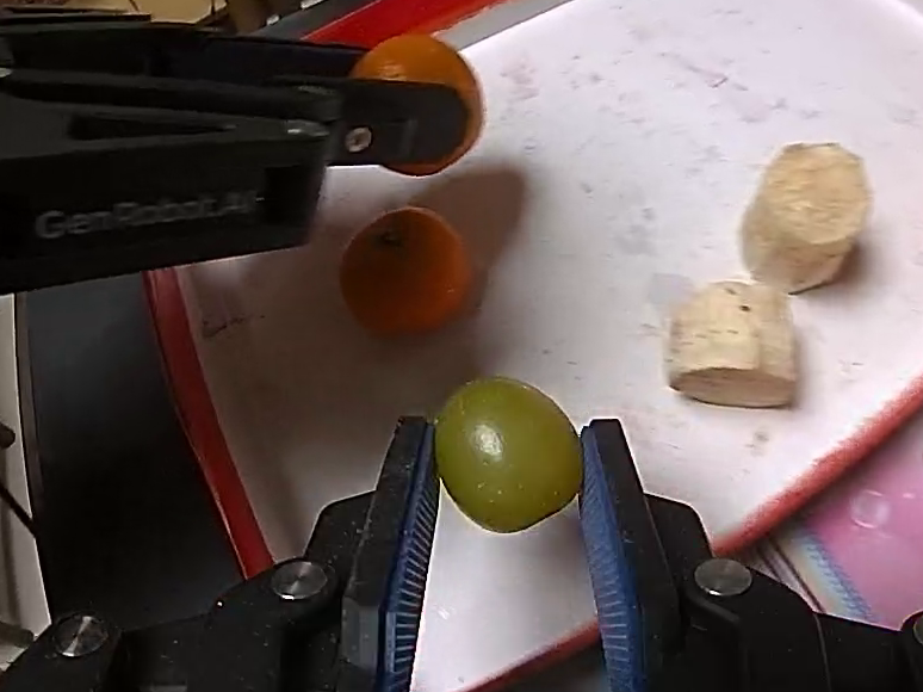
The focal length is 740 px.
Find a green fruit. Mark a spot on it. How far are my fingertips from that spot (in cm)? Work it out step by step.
Where the fingertips would meet: at (509, 453), depth ≈ 12.9 cm
Green fruit: at (506, 440), depth ≈ 11.4 cm
Forward = object depth - fingertip depth = 11.4 - 12.9 = -1.5 cm
Right of the fingertips ≈ -0.1 cm
Down from the fingertips ≈ -0.7 cm
Straight-line distance = √(forward² + right² + down²) = √((-1.5)² + (-0.1)² + (-0.7)²) = 1.7 cm
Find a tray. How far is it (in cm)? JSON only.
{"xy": [698, 25], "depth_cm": 26.1}
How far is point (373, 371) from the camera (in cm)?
19.6
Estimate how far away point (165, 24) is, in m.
0.164
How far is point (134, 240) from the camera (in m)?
0.091
